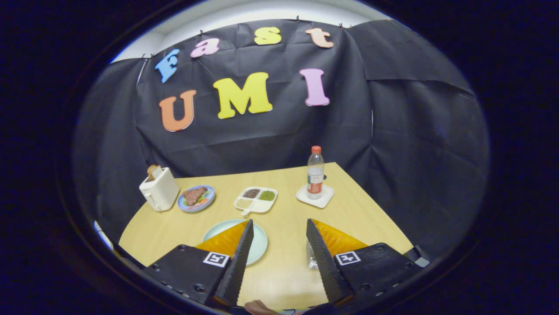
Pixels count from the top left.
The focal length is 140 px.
1. Say whether the white coaster located at <315, 197> is located less than 1 m from the camera that shot this. Return a boolean.
true
2. Under 0.5 m from the camera, the spot at pixel <289, 187>? Return a boolean.
false
3. What depth would a depth sensor at the camera report for the white divided dish located at <256, 200>?
~0.545 m
4. How much distance separates the camera from the pale green plate located at <261, 240>?
~0.348 m
